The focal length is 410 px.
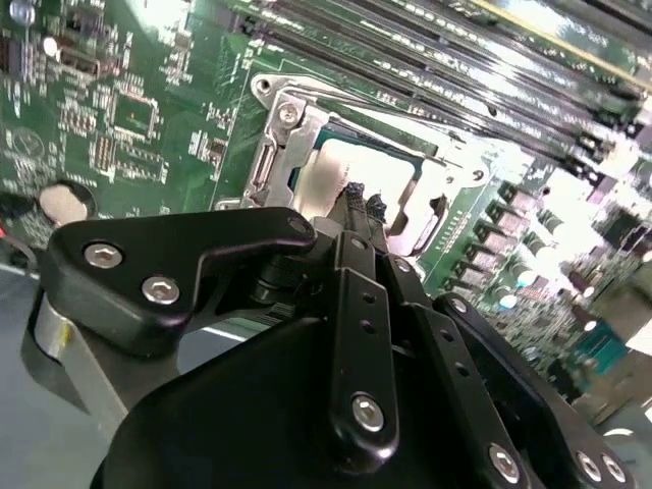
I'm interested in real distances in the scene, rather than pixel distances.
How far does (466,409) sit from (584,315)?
0.531 ft

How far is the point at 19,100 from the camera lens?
15.8 cm

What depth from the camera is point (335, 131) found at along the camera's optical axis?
0.158 metres

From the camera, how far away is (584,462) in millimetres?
78

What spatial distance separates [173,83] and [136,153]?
3.5 cm

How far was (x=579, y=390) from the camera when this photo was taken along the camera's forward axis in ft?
0.663

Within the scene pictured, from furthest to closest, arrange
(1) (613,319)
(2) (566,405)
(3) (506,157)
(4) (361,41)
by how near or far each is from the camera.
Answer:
(1) (613,319)
(3) (506,157)
(4) (361,41)
(2) (566,405)

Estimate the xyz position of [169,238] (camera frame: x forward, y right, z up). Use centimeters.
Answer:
(8.3, -3.2, 0.1)

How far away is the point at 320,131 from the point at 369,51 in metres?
0.034

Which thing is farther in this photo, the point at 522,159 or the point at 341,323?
the point at 522,159

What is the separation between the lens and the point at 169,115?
0.160 m

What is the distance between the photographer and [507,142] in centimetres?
16.0

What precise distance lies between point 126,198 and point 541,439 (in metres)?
0.174

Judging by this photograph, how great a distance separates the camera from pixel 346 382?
0.066 meters

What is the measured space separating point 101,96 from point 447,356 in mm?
157

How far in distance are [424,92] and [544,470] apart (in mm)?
124

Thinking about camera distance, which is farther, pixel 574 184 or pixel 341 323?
pixel 574 184

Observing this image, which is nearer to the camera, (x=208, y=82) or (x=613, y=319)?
(x=208, y=82)

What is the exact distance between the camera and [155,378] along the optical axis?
68 mm

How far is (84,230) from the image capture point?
74 millimetres

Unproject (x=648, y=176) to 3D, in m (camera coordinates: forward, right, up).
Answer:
(0.165, 0.134, 0.027)

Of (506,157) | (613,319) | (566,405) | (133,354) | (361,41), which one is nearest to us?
(133,354)

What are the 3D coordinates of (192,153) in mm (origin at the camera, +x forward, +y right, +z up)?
(167, -55, 37)
